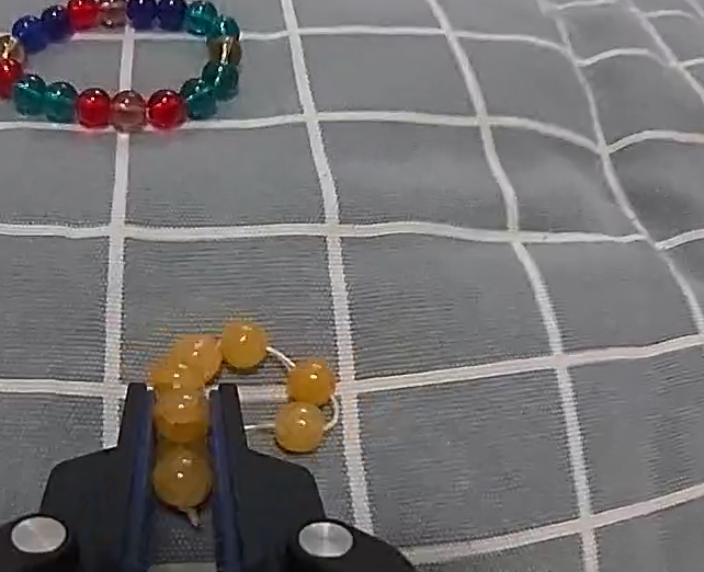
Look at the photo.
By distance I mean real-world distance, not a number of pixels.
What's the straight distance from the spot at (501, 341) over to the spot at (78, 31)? 14.6 centimeters.
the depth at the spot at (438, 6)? 21.7 centimeters.
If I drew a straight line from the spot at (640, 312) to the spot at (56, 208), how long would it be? 14.7 centimeters.
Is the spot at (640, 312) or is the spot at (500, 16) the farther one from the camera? The spot at (500, 16).
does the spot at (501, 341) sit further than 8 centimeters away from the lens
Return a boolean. True
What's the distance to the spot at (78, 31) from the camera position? 17.8 centimeters.
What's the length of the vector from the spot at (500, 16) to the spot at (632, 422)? 14.3 centimeters.
